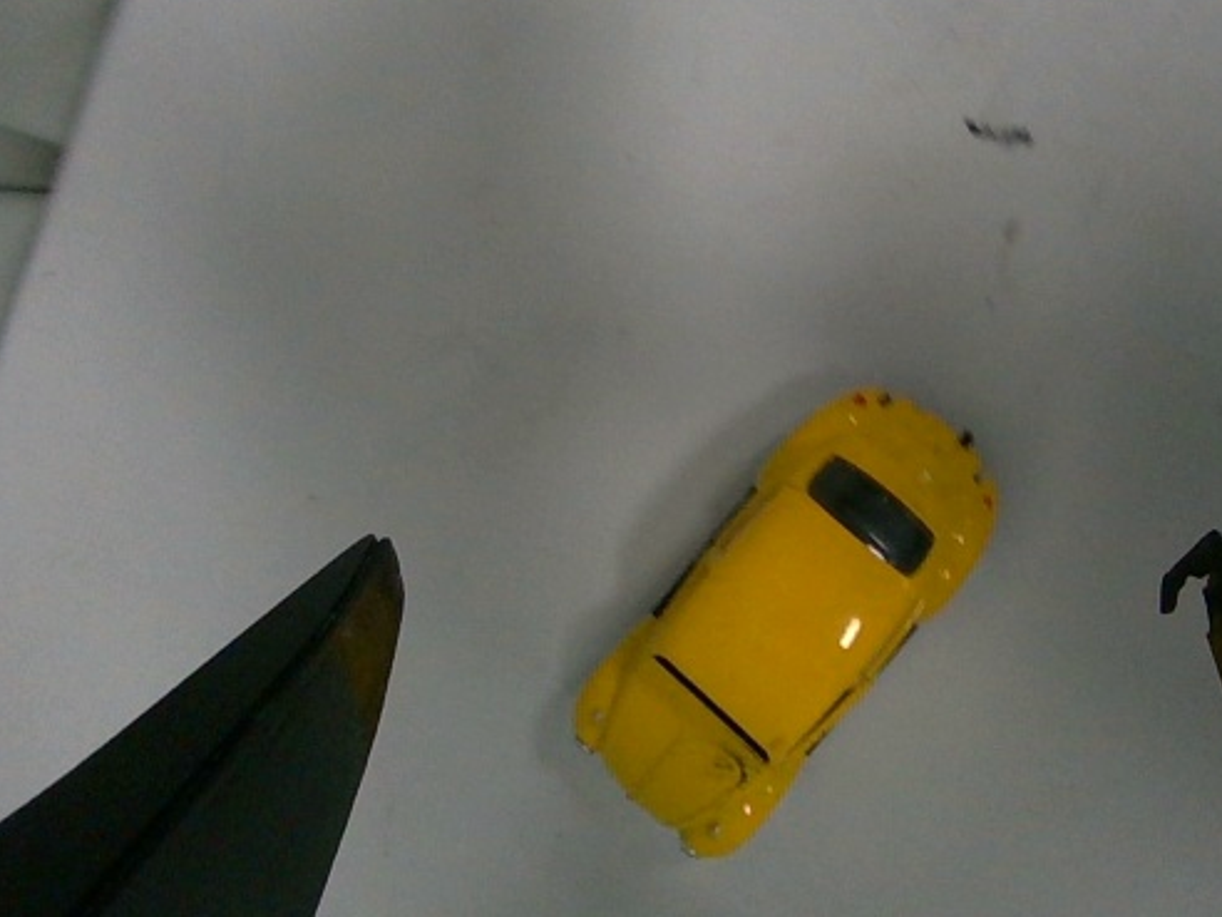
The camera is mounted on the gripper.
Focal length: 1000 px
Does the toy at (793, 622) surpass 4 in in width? No
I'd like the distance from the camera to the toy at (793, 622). Roughly 7.1 in
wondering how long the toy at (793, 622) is Roughly 3.8 in
